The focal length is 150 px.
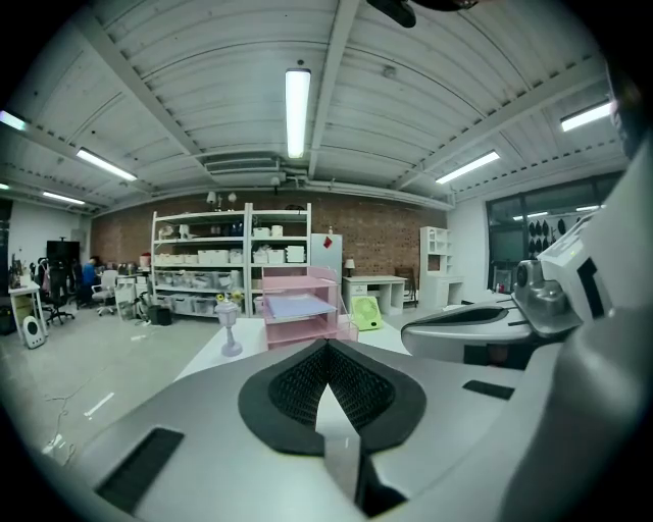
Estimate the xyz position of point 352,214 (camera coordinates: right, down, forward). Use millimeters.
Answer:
(591, -1028, 3154)

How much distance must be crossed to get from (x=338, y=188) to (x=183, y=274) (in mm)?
3221

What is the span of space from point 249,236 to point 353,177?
2427 millimetres

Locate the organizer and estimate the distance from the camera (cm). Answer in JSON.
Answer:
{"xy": [298, 307], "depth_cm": 47.5}

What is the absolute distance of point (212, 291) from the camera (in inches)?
84.18

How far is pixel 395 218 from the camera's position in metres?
3.30

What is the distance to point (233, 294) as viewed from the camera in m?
2.14

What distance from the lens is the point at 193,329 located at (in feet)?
6.13

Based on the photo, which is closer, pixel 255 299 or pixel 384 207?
pixel 255 299

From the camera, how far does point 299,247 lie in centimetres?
238.3

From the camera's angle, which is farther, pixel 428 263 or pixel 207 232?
pixel 428 263

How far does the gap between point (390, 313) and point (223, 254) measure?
321.6 centimetres

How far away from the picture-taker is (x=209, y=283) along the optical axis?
2155mm

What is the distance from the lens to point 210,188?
2602mm

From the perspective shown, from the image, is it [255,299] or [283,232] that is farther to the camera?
[283,232]

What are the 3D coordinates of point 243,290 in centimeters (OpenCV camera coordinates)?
(-129.5, 43.2, 228.1)

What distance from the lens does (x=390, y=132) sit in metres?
1.68

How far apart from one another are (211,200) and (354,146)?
8.268 ft
